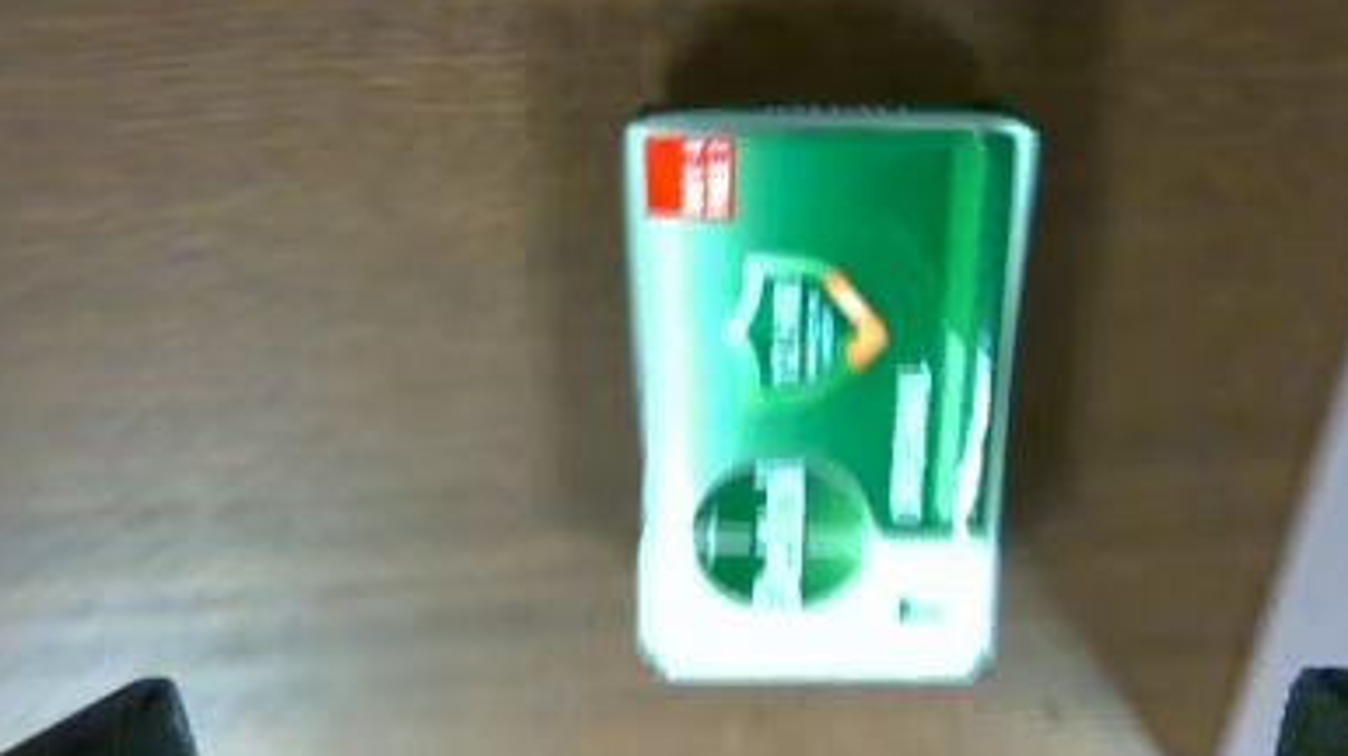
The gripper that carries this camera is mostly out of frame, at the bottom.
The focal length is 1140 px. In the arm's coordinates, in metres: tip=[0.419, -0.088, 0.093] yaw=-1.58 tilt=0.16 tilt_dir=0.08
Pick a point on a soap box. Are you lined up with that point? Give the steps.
Soap box: pixel (821, 390)
Spot straight below the gripper: (756, 420)
Gap right in the picture ≈ 0.009 m
Gap up in the picture ≈ 0.005 m
Picture right, in the arm's axes = (cos(yaw), sin(yaw)) = (cos(-1.58), sin(-1.58)) = (-0.009, -1.000)
Picture up, in the arm's axes = (-sin(yaw), cos(yaw)) = (1.000, -0.009)
Move = gap right * picture right + gap up * picture up = 0.009 * (-0.009, -1.000) + 0.005 * (1.000, -0.009) = (0.005, -0.009) m
New position = tip + move = (0.419, -0.088) + (0.005, -0.009) = (0.424, -0.097) m
Distance to move = sqrt(0.005^2 + (-0.009)^2) = 0.010 m
Lined up (within 0.02 m)? 0.010 < 0.02, so yes
